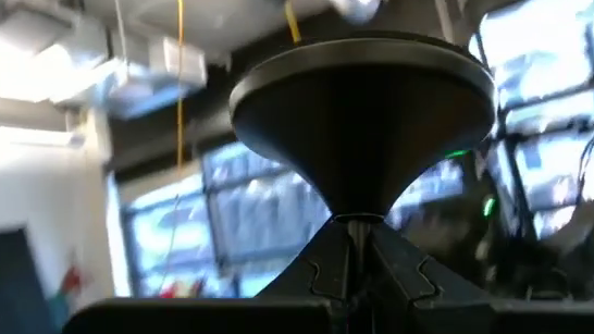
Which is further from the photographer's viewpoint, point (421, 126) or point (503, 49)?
point (503, 49)

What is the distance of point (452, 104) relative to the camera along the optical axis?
0.09 metres

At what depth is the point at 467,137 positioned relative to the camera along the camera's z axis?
10.0 cm

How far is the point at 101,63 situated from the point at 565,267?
10.451ft

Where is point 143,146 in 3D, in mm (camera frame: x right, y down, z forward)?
(-1949, -262, 4582)

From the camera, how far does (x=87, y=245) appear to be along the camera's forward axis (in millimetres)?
4718

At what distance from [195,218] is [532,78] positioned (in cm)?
369.2

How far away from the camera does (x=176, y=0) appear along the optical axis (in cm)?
288.8

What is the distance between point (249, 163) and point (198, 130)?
2.537 feet

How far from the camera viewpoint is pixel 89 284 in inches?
181.67

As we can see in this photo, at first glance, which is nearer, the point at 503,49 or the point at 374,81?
the point at 374,81

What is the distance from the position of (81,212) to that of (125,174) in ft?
2.52

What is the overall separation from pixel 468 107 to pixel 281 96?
0.167 feet

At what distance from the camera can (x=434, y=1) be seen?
2.99 meters

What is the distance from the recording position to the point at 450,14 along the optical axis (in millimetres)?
2929

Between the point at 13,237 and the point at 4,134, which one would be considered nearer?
the point at 4,134

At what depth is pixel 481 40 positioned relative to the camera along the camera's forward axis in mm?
2860

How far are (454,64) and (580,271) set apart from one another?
31.0 cm

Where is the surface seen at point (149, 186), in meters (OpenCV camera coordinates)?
(-1.860, 0.249, 4.563)

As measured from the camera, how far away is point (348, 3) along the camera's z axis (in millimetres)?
1973

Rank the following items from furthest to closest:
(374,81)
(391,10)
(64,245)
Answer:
1. (64,245)
2. (391,10)
3. (374,81)

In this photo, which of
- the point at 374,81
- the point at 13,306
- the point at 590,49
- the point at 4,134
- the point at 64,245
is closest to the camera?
the point at 374,81

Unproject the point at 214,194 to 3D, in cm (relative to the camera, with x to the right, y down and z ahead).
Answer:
(-94.3, 31.5, 413.5)
